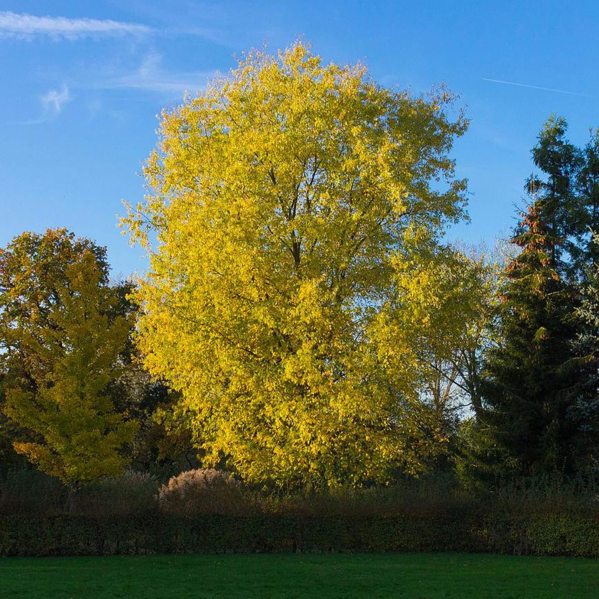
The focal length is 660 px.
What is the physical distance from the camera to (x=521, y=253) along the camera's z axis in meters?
22.0

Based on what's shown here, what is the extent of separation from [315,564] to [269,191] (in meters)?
8.79

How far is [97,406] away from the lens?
19188 millimetres

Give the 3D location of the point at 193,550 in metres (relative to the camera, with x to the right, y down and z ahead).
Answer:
(-2.39, 5.67, 14.95)

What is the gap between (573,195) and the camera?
25422 mm

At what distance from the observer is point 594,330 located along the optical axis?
68.7 ft

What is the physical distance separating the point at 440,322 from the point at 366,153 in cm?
445

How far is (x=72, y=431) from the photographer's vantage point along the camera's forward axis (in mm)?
18734

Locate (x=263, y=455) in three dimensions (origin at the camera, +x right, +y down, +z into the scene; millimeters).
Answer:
(-838, 3648, 15547)

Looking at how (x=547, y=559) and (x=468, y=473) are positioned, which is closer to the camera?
(x=547, y=559)

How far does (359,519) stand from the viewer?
15125mm

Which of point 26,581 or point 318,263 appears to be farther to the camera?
point 318,263

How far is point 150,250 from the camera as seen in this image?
58.2 feet

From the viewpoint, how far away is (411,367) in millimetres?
15398

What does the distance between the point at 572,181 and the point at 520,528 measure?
16.4m

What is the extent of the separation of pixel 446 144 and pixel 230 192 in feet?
21.2

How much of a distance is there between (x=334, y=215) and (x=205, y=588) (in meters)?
9.43

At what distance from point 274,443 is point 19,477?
894 centimetres

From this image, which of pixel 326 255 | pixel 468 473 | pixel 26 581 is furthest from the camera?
pixel 468 473

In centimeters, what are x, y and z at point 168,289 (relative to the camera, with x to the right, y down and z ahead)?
(-331, -26, 1669)

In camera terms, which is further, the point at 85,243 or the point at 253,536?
the point at 85,243

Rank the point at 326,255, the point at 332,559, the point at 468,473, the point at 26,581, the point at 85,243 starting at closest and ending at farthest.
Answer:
1. the point at 26,581
2. the point at 332,559
3. the point at 326,255
4. the point at 468,473
5. the point at 85,243

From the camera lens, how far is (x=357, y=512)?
15.1 meters
